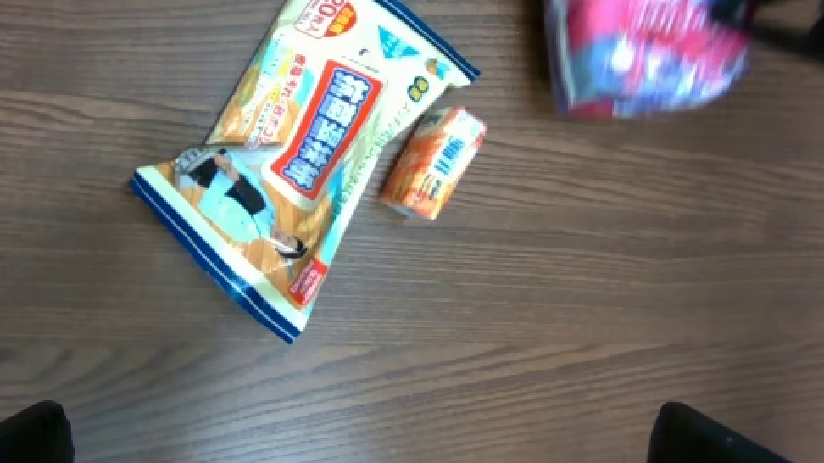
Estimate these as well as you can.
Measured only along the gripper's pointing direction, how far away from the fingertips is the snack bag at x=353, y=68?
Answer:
29.8 centimeters in the pointing direction.
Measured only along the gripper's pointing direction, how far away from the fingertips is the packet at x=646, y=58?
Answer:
30.0 centimeters in the pointing direction.
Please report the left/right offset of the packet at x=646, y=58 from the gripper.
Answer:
Maybe 19.3 centimeters to the right.
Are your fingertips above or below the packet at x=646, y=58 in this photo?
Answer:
In the photo, the fingertips are below the packet at x=646, y=58.
